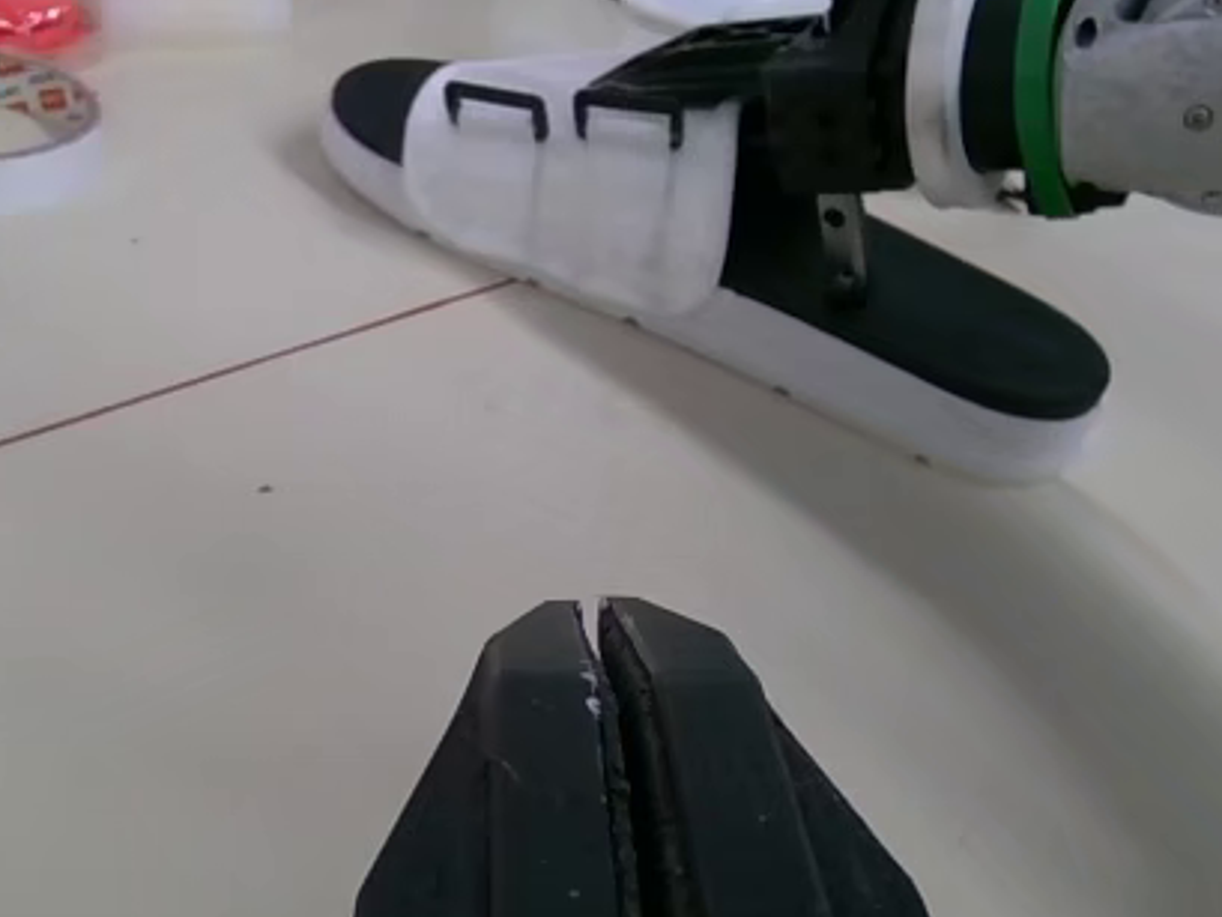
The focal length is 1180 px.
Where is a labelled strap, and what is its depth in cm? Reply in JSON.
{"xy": [593, 192], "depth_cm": 34.1}
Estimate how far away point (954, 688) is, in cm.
27.2
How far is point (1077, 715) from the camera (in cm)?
27.3
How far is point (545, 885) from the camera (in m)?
0.062
